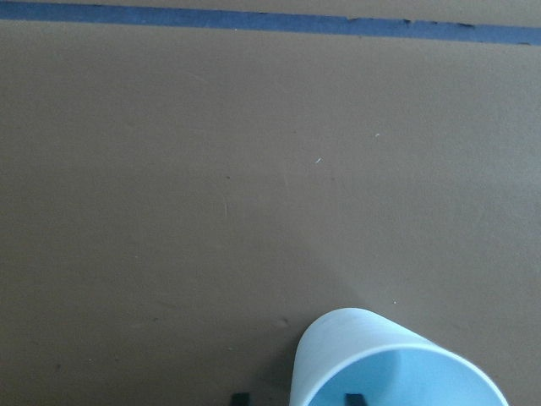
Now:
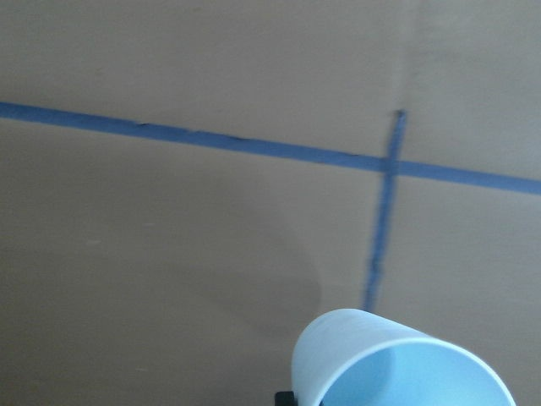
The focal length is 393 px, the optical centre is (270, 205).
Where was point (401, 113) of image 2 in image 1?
out of view
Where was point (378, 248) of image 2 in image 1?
out of view
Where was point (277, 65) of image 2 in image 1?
out of view
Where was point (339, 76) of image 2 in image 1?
out of view
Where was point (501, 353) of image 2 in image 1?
out of view
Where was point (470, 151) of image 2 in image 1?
out of view
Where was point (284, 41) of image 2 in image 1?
out of view
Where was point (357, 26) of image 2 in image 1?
out of view
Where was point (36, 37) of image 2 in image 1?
out of view
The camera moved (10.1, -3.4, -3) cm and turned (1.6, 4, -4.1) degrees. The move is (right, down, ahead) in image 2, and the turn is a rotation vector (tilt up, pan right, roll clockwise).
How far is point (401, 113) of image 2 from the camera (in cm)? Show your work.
In image 1: out of view, so can't triangulate
Depth by eye ≈ 25.9 cm
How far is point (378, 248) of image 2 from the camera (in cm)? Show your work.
In image 1: out of view, so can't triangulate
Depth by eye ≈ 25.7 cm
